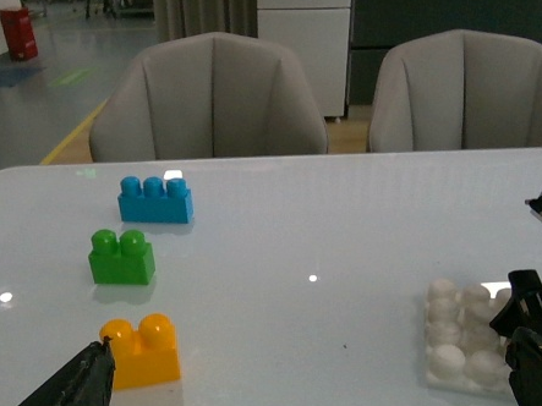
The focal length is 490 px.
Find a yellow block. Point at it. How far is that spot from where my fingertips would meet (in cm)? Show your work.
Where the fingertips would meet: pixel (295, 333), depth ≈ 10.2 cm
Yellow block: pixel (141, 350), depth ≈ 40.5 cm
Ahead = object depth − fingertip depth = 40.5 − 10.2 = 30.3 cm
Right of the fingertips ≈ -10.2 cm
Down from the fingertips ≈ 7.8 cm
Straight-line distance = √(ahead² + right² + down²) = √(30.3² + (-10.2)² + 7.8²) = 32.9 cm
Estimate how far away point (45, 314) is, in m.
0.52
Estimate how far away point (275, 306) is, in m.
0.52
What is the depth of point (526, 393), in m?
0.09
